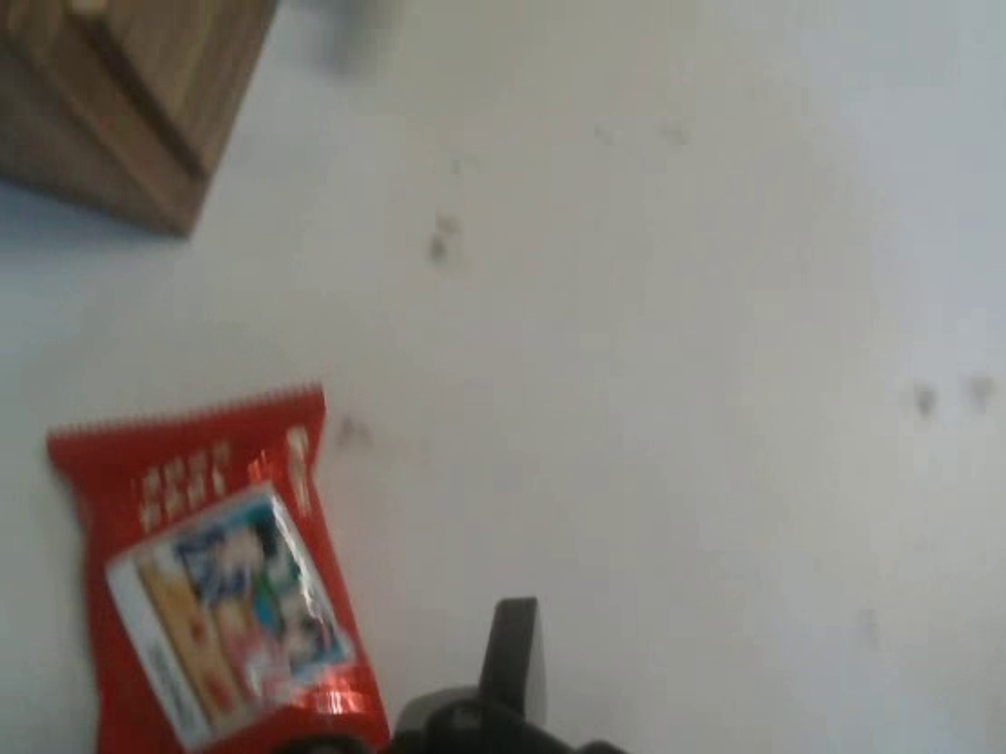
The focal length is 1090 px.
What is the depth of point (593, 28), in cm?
40.3
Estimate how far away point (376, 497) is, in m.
0.369
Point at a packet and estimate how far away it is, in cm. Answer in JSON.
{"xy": [209, 599], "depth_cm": 34.1}
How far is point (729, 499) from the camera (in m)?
0.378
